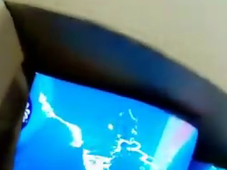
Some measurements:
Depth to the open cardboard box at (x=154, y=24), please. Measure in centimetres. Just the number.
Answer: 6.2
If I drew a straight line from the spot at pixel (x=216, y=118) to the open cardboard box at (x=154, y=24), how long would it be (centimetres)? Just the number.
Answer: 6.0
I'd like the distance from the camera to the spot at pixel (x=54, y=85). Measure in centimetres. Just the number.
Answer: 8.1
